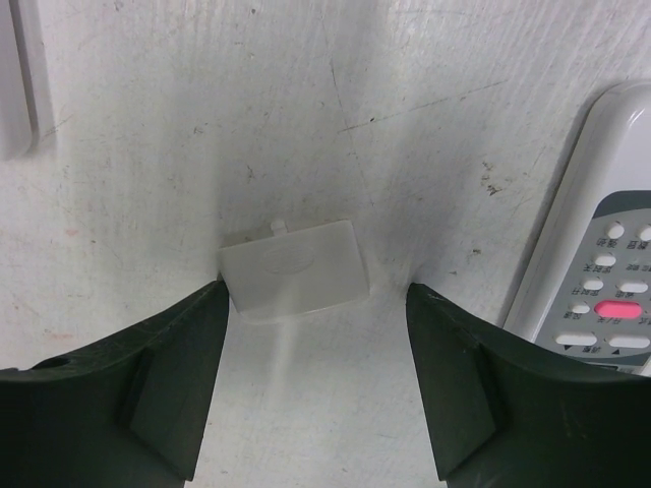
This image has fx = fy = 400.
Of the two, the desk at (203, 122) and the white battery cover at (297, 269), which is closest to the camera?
The closer one is the desk.
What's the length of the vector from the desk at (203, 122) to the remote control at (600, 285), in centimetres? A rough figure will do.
Around 13 cm, point to point.
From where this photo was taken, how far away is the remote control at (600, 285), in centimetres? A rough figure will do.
The remote control at (600, 285) sits about 12 cm away.
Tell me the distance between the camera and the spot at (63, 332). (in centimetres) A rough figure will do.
I'd say 16 cm.
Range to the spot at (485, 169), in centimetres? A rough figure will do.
Maybe 12 cm.
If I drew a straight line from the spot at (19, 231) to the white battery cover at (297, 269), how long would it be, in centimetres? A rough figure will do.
Roughly 10 cm.
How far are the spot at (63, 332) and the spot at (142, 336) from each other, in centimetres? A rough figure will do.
The distance is about 10 cm.
